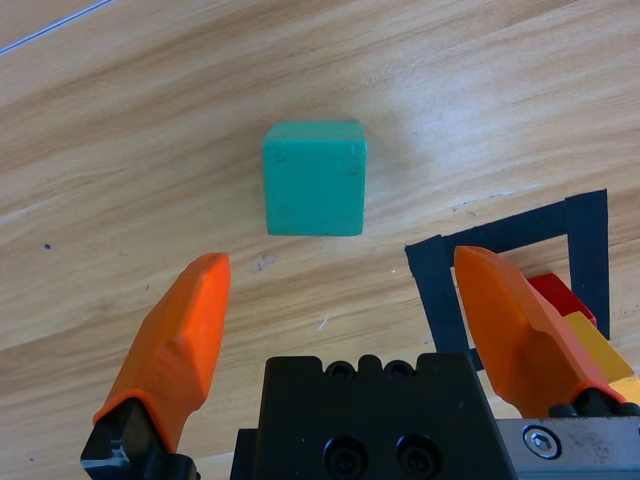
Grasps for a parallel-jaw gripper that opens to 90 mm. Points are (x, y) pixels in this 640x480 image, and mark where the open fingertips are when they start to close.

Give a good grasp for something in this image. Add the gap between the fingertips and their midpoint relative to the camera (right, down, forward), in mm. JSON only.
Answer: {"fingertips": [[251, 168], [385, 169]], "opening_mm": 62, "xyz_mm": [0, -34, 182]}

